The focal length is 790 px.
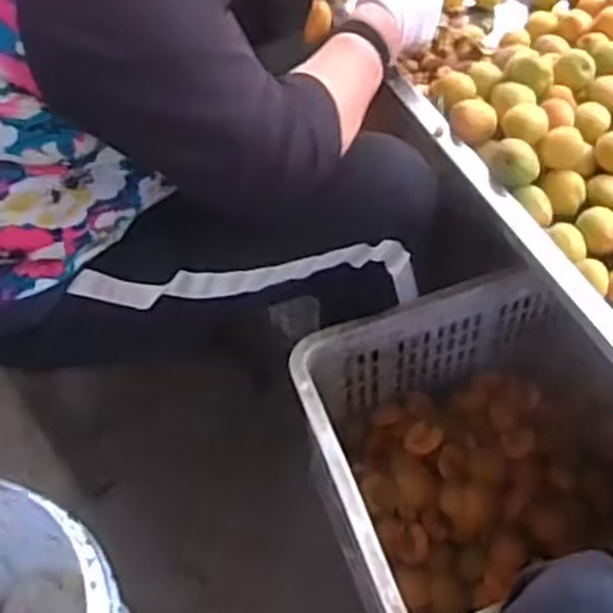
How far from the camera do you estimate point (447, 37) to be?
974mm

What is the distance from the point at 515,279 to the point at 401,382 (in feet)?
0.69

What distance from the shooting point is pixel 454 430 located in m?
0.99

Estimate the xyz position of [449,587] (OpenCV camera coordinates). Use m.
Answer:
(0.167, 0.324, 0.899)

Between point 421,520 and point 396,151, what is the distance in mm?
449

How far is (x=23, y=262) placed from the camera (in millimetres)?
763

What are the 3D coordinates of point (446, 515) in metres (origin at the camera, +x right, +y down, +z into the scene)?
(0.170, 0.250, 0.932)

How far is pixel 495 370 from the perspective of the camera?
1070mm

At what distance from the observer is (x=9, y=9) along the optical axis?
0.58 m

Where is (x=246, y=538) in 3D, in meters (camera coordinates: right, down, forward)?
(-0.072, 0.294, 1.022)

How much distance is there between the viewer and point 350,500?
0.79m

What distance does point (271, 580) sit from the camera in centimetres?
100.5

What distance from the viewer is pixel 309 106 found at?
73.1 centimetres

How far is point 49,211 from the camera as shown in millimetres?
737

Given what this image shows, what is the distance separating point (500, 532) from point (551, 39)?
607mm
